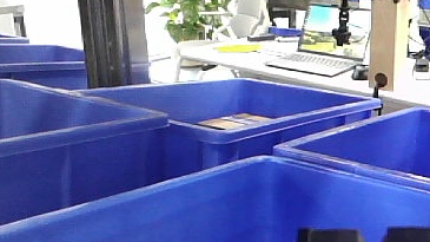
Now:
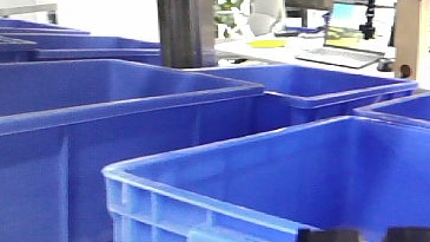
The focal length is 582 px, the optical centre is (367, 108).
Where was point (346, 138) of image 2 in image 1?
[260, 186]
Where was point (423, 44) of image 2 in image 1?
[400, 50]
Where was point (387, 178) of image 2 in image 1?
hidden
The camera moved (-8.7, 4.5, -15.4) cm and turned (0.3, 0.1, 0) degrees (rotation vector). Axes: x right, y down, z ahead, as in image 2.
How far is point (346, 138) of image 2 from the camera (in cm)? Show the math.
Match in image 1: (260, 186)
Lens distortion: small
Corrected for the turn = (260, 186) rotated by (-0.3, -0.1, 0) degrees = (259, 189)
Shift in x = 259 - 346 = -87 px
Pixels from centre = 259 - 367 = -108 px
Depth = (focal length · move right - pixels from centre · move ahead) / shift = (582 · (-8.7) - (-108) · (-15.4)) / (-87) = (-5063.4 - 1663.2) / (-87) = -6726.6 / (-87) = 77.3 cm
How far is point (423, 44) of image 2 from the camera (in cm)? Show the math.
Match in image 1: (400, 50)
Lens distortion: small
Corrected for the turn = (400, 50) rotated by (-0.3, -0.1, 0) degrees = (399, 53)
Shift in x = 399 - 423 = -24 px
Pixels from centre = 399 - 367 = 32 px
Depth = (focal length · move right - pixels from centre · move ahead) / shift = (582 · (-8.7) - 32 · (-15.4)) / (-24) = (-5063.4 - (-492.8)) / (-24) = -4570.6 / (-24) = 190.4 cm
